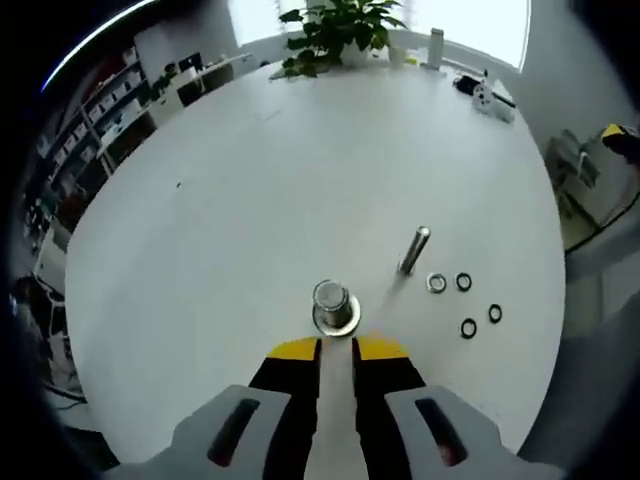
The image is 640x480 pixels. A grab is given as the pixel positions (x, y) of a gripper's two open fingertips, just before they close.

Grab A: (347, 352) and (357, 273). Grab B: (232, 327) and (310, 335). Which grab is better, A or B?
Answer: A

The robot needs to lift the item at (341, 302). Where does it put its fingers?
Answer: [[291, 315], [377, 307]]

